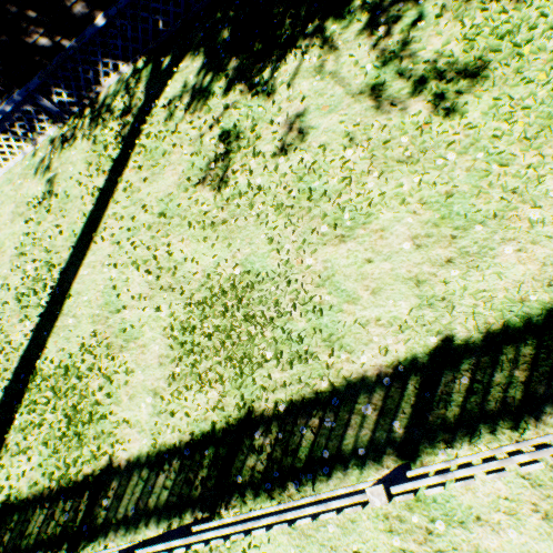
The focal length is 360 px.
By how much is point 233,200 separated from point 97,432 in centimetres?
427

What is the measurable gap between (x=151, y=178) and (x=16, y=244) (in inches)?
167

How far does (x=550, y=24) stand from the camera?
169 inches

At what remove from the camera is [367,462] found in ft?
11.9

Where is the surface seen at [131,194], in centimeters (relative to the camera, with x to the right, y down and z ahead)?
(-281, -156, 714)

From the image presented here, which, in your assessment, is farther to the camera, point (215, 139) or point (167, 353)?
point (215, 139)

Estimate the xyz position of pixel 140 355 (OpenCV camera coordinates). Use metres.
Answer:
(-2.16, 1.28, 5.63)

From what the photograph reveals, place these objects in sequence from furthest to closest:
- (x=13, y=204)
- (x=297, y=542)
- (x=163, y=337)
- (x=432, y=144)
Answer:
1. (x=13, y=204)
2. (x=163, y=337)
3. (x=432, y=144)
4. (x=297, y=542)

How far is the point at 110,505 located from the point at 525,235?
6.35 meters

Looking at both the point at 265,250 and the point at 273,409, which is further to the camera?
the point at 265,250

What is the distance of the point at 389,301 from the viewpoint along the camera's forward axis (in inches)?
159

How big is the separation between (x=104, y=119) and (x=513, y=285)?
8.87m

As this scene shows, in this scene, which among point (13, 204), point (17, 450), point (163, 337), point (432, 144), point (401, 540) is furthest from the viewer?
point (13, 204)

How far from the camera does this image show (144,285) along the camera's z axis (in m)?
6.12

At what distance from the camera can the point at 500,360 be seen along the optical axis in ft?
11.1

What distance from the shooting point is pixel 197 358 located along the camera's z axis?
5.10 m

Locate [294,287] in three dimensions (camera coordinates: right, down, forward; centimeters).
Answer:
(25, 15, 476)

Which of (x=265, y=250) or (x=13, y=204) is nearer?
(x=265, y=250)

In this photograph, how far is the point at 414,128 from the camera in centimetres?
473

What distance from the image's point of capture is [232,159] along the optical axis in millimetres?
6143

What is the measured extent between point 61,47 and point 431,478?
10132 millimetres

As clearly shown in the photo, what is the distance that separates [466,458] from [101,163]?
8447 mm

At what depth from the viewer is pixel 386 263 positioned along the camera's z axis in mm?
4273
